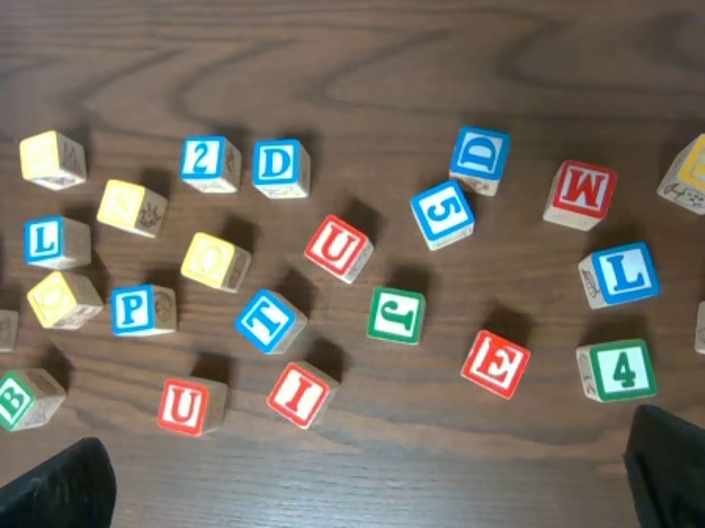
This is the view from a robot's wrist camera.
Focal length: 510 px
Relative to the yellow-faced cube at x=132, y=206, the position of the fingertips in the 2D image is lower.
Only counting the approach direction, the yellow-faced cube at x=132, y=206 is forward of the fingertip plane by 0.260 m.
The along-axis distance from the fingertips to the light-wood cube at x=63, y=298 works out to 0.233 m.
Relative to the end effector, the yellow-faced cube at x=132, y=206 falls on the left.
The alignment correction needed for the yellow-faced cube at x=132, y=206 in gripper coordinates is 0.151 m left and 0.026 m down.
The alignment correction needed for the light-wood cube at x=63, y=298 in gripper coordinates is 0.197 m left and 0.083 m down.
